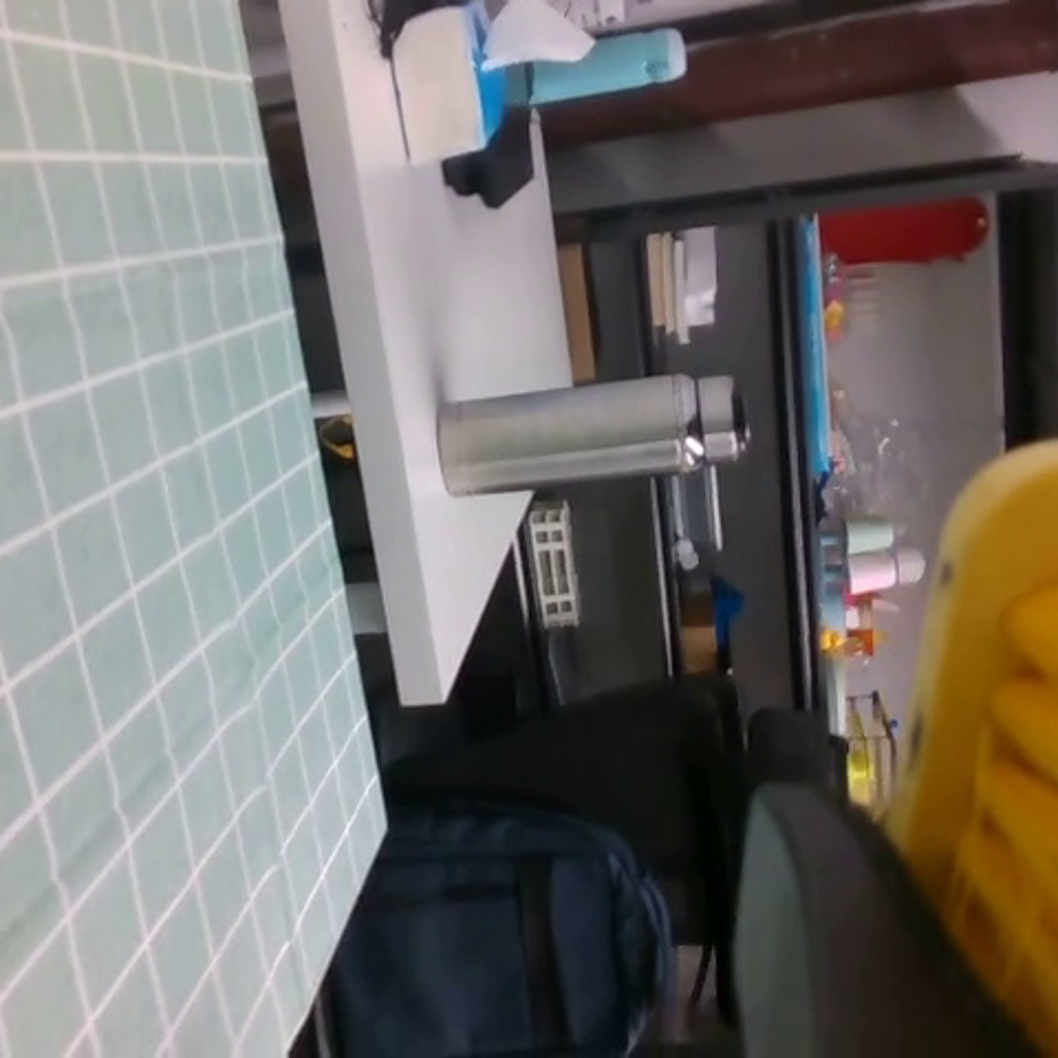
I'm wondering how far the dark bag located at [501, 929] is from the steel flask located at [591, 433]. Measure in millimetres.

Around 749 millimetres, point to point.

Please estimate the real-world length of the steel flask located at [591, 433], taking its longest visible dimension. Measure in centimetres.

It's 23.8 centimetres long.

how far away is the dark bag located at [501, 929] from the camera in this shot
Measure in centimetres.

It's 155.9 centimetres away.

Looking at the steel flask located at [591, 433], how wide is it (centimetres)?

About 7.3 centimetres, judging by the image.

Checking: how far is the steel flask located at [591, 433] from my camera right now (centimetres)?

The steel flask located at [591, 433] sits about 103.9 centimetres away.

